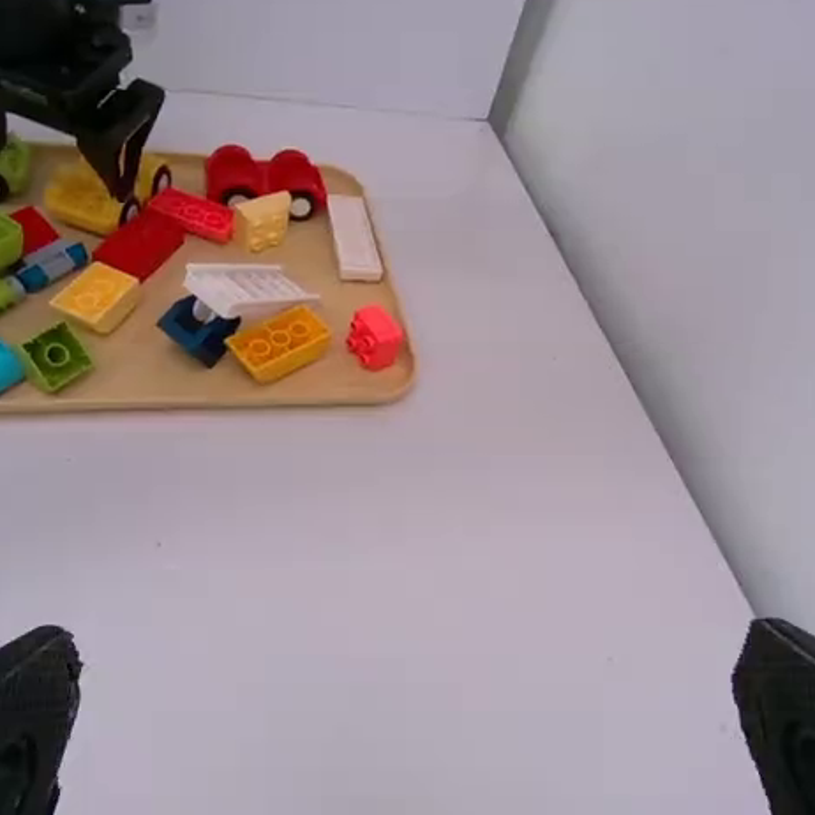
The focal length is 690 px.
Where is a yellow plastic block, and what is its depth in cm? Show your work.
Position in the image: (286, 343)
Opposite edges: (242, 363), (322, 323)
Size in the image = √((322 − 242)² + (363 − 323)²) = 89 px
Physical size ≈ 6.1 cm
Depth = focal length × physical size / size in the image = 690 × 6.1 / 89 = 47.3 cm
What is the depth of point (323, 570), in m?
0.38
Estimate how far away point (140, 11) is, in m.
0.43
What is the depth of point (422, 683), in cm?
35.4
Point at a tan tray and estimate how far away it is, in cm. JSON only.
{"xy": [145, 373], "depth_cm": 43.3}
